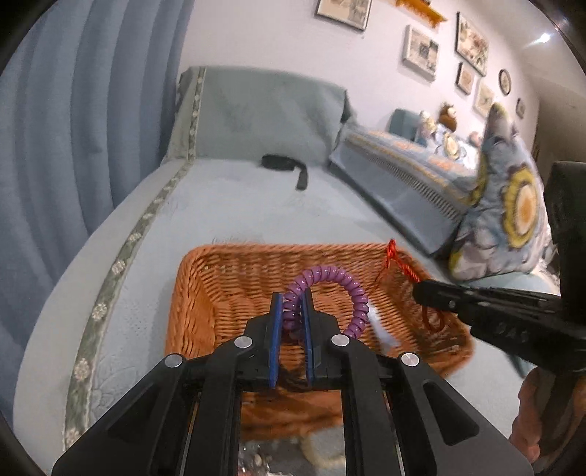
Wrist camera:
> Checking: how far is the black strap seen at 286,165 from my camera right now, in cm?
roughly 88.4 centimeters
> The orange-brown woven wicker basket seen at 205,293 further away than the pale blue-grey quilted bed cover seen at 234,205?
nope
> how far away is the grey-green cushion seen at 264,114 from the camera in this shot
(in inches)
roughly 34.5 inches
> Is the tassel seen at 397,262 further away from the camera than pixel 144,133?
nope
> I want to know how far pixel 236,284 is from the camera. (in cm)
roughly 25.7 centimeters
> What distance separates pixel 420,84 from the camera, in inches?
roughly 41.1 inches
